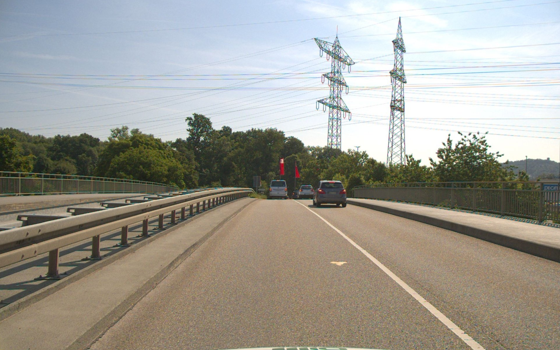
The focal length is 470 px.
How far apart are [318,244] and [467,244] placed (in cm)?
355

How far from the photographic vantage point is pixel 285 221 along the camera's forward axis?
16.4 metres

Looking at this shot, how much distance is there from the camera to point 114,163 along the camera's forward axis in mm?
59359

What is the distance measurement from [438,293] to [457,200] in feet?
55.4

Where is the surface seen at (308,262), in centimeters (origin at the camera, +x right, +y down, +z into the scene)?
(51, 147, 833)

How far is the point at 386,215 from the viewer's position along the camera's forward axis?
65.5ft

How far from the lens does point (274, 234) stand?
12381 millimetres

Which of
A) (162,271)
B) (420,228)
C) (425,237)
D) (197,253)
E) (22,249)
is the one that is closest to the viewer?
(22,249)

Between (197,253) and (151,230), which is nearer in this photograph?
(197,253)

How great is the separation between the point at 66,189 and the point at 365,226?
2307 cm

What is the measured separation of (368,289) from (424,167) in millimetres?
40569

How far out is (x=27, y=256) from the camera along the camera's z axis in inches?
167

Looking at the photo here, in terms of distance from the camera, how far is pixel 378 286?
670 centimetres

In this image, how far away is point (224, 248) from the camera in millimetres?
9793

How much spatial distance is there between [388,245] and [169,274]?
5262 mm

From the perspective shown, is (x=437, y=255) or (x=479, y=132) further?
(x=479, y=132)

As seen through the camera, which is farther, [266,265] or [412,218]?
[412,218]

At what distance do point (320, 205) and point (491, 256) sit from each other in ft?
60.0

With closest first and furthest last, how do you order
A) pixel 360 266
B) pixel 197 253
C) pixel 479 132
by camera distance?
1. pixel 360 266
2. pixel 197 253
3. pixel 479 132

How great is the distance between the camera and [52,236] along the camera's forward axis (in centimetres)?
481

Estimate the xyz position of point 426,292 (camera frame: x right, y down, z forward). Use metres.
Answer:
(1.93, 1.49, 6.23)

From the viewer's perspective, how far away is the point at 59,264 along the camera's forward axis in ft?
20.3

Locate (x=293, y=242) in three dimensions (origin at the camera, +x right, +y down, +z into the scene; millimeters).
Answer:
(316, 1490, 11025)
